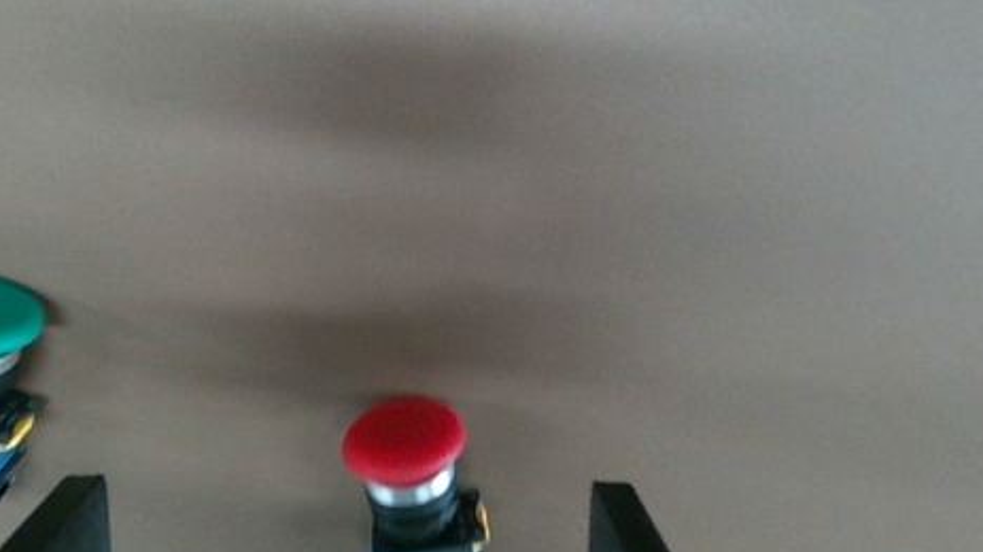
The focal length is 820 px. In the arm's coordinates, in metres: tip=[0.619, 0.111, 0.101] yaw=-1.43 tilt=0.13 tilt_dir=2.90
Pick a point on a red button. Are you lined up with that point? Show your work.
Red button: at (410, 521)
Going straight down, the gripper lands at: (388, 315)
Error right in the picture ≈ 0.007 m
Error up in the picture ≈ -0.058 m
Picture right, in the arm's axes = (cos(yaw), sin(yaw)) = (cos(-1.43), sin(-1.43)) = (0.140, -0.990)
Picture up, in the arm's axes = (-sin(yaw), cos(yaw)) = (0.990, 0.140)
Move = error right × picture right + error up × picture up = 0.007 × (0.140, -0.990) + (-0.058) × (0.990, 0.140) = (-0.056, -0.015) m
New position = tip + move = (0.619, 0.111) + (-0.056, -0.015) = (0.563, 0.096) m
Length of the move = √((-0.056)² + (-0.015)²) = 0.058 m
Lined up (within 0.02 m)? 0.058 ≥ 0.02, so no
